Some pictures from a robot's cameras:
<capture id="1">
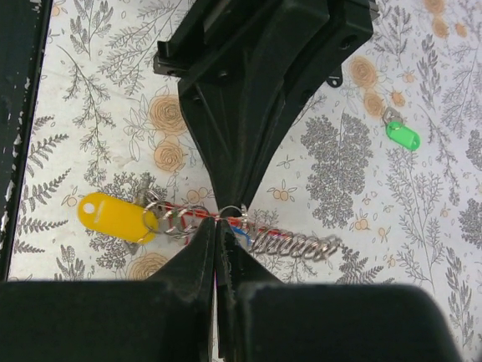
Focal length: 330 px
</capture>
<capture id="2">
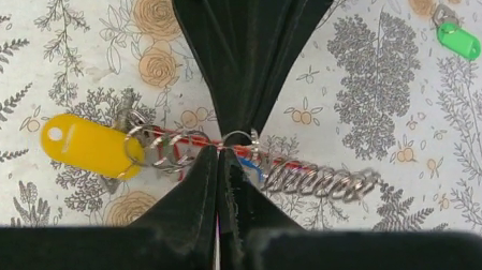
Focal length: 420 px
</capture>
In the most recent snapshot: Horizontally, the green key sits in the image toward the right.
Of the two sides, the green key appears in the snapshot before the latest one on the right.
